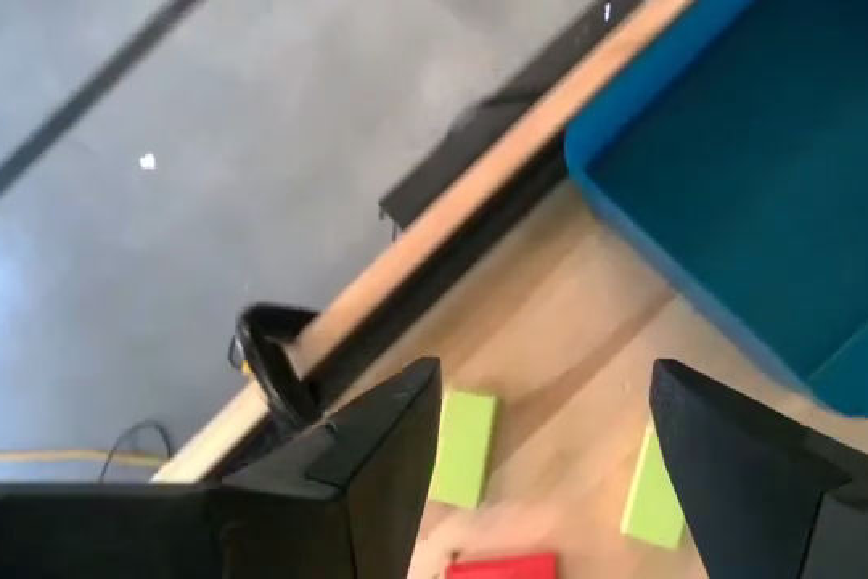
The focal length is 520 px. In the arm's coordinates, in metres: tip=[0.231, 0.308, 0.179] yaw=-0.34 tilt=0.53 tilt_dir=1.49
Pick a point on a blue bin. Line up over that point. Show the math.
Blue bin: at (791, 150)
Going straight down, the gripper lands at: (579, 382)
Gap right in the image ≈ 0.124 m
Gap up in the image ≈ 0.130 m
Image right, in the arm's axes = (cos(yaw), sin(yaw)) = (cos(-0.34), sin(-0.34)) = (0.943, -0.333)
Image up, in the arm's axes = (-sin(yaw), cos(yaw)) = (0.333, 0.943)
Move = gap right × image right + gap up × image up = 0.124 × (0.943, -0.333) + 0.130 × (0.333, 0.943) = (0.160, 0.081) m
Target = tip + move = (0.231, 0.308) + (0.160, 0.081) = (0.391, 0.389) m
Distance to move = √(0.160² + 0.081²) = 0.179 m
Lined up before the move (within 0.02 m)? 0.179 ≥ 0.02, so no
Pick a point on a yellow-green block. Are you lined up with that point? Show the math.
Yellow-green block: at (466, 412)
Going straight down, the gripper lands at: (579, 382)
Gap right in the image ≈ -0.062 m
Gap up in the image ≈ -0.016 m
Image right, in the arm's axes = (cos(yaw), sin(yaw)) = (cos(-0.34), sin(-0.34)) = (0.943, -0.333)
Image up, in the arm's axes = (-sin(yaw), cos(yaw)) = (0.333, 0.943)
Move = gap right × image right + gap up × image up = -0.062 × (0.943, -0.333) + (-0.016) × (0.333, 0.943) = (-0.064, 0.006) m
Target = tip + move = (0.231, 0.308) + (-0.064, 0.006) = (0.167, 0.314) m
Distance to move = √((-0.064)² + 0.006²) = 0.064 m
Lined up (within 0.02 m)? 0.064 ≥ 0.02, so no
